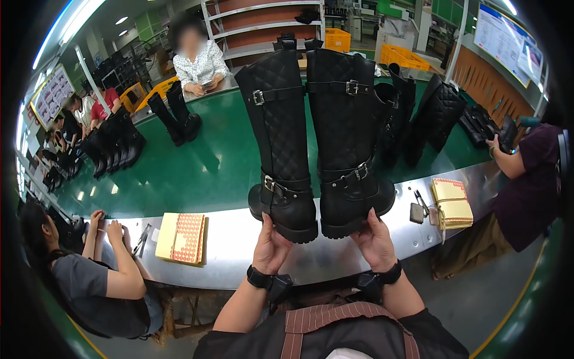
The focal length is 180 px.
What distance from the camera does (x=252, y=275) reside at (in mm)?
322

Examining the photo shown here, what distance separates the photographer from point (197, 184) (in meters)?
0.631

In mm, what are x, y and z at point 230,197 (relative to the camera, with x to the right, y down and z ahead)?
(-204, 70, 592)

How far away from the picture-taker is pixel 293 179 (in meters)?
0.294

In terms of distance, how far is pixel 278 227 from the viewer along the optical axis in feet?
1.076

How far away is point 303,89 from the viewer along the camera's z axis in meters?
0.233

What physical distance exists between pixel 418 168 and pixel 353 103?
0.573m

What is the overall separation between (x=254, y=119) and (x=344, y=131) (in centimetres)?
15.5

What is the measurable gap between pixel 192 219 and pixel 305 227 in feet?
1.280

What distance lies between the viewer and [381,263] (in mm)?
298

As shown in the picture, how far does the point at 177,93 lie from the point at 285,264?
2.578ft

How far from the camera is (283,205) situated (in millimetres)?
313

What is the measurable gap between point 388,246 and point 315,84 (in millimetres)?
307

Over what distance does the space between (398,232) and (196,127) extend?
95.2 centimetres

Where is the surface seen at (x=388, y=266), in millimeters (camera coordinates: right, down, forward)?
(189, 175, 289)

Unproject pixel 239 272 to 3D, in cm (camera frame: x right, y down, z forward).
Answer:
(-13.8, 25.5, 42.4)

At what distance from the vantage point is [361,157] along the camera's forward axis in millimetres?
295

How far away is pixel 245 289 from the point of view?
12.59 inches
